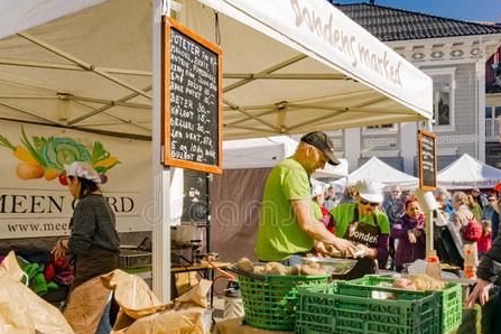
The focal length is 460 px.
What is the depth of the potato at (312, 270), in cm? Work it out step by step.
Opposite edges: (300, 267), (324, 273)
Physical size: about 13.4 cm
Apparent size = sqrt((324 - 300)^2 + (273 - 267)^2) = 25 px
Depth = focal length * physical size / apparent size = 460 * 13.4 / 25 = 246.6 cm
